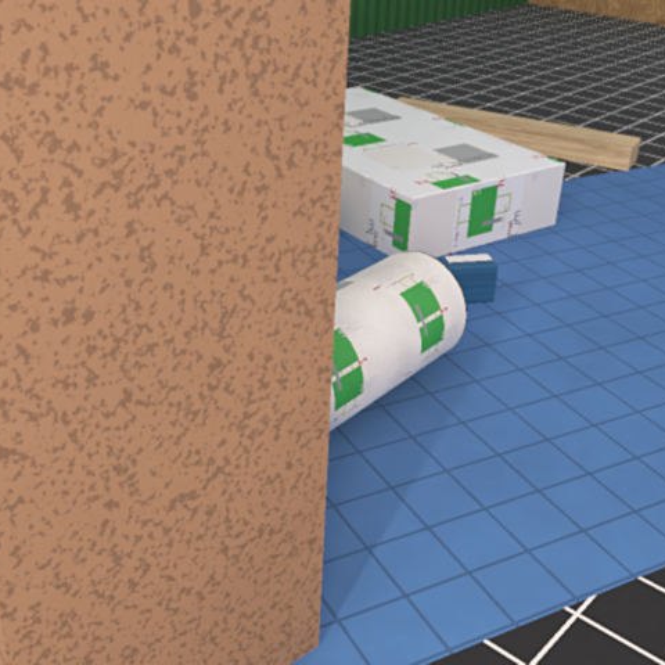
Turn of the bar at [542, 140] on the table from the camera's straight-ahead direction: 63 degrees
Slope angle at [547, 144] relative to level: 90 degrees
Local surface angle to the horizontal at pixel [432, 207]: 90 degrees
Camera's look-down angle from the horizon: 29 degrees
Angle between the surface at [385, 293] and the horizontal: 21 degrees
